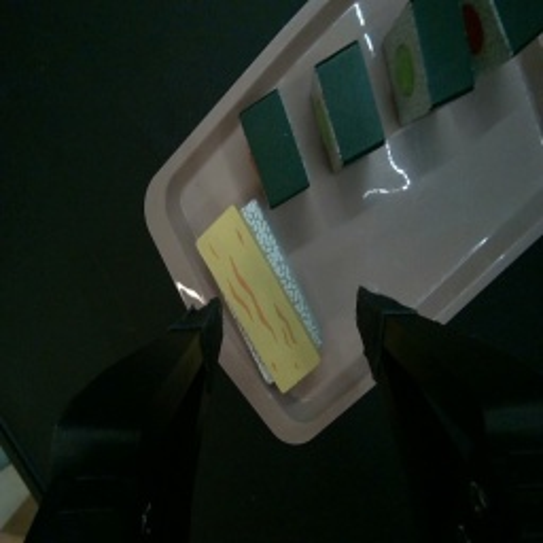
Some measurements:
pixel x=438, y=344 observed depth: 3.7 in
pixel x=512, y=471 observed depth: 2.7 in
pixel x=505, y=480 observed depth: 2.7 in
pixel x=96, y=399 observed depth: 3.1 in
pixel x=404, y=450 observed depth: 4.3 in
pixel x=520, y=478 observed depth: 2.7 in
